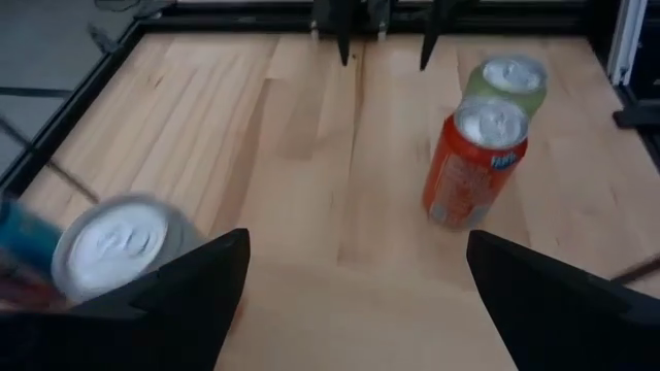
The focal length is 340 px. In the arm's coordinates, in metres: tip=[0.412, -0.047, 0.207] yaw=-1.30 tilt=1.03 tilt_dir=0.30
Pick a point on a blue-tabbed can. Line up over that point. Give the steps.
Blue-tabbed can: at (28, 235)
Where the gripper would land: (359, 361)
Gap right in the picture: about -0.171 m
Gap up in the picture: about 0.036 m
Picture right, in the arm's axes = (cos(yaw), sin(yaw)) = (cos(-1.30), sin(-1.30)) = (0.267, -0.964)
Picture up, in the arm's axes = (-sin(yaw), cos(yaw)) = (0.964, 0.267)
Move = gap right * picture right + gap up * picture up = -0.171 * (0.267, -0.964) + 0.036 * (0.964, 0.267) = (-0.011, 0.174) m
Target = tip + move = (0.412, -0.047) + (-0.011, 0.174) = (0.401, 0.127) m
Length of the move = sqrt((-0.011)^2 + 0.174^2) = 0.174 m
Already lined up (within 0.02 m)? 0.174 >= 0.02, so no
